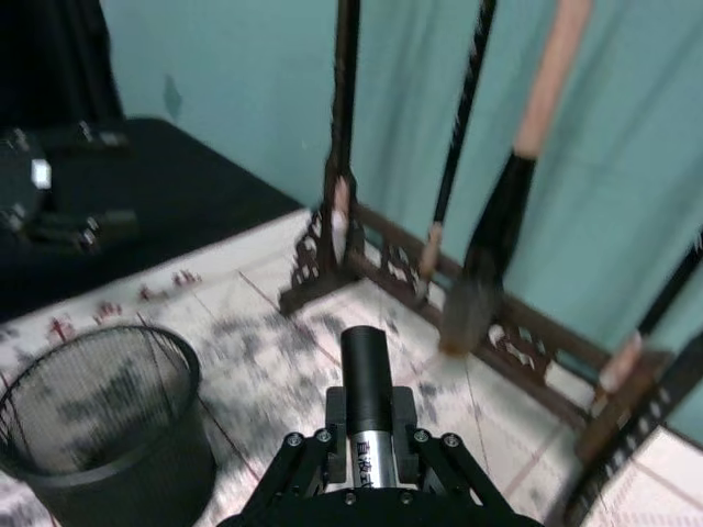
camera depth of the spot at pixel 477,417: 29 cm.
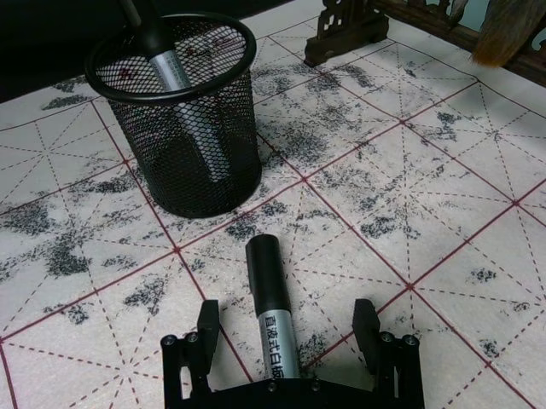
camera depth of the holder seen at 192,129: 17 cm.
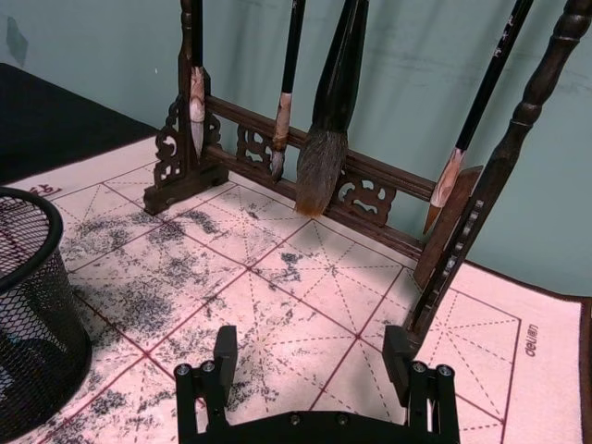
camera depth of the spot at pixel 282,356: 24 cm.
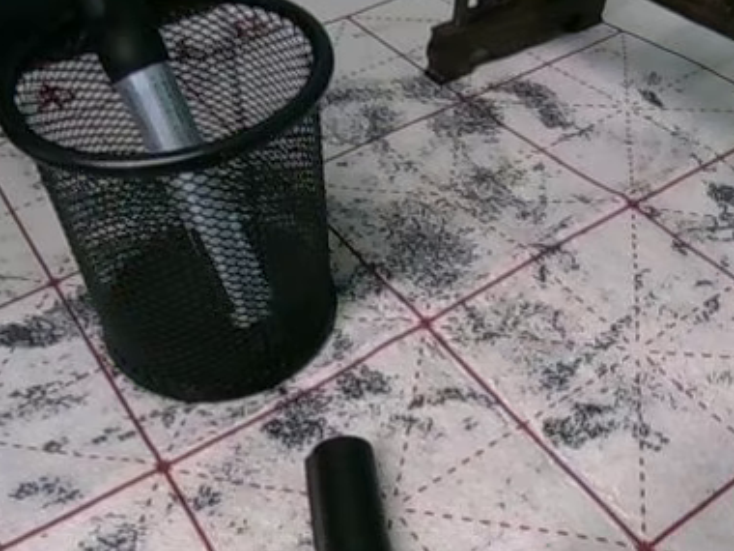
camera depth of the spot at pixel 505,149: 33 cm.
